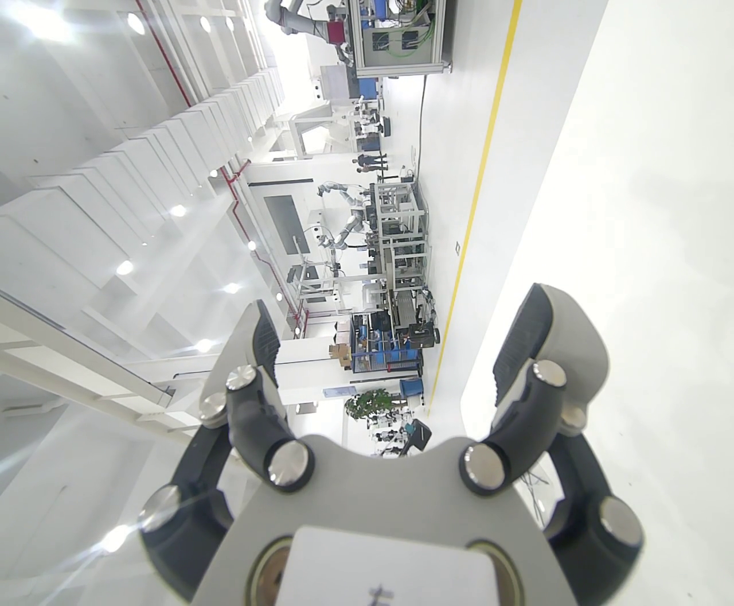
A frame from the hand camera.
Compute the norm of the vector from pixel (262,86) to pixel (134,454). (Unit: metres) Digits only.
7.30
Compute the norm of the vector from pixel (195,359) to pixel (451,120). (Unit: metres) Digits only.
5.88
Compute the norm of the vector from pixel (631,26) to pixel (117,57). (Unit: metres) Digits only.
6.22
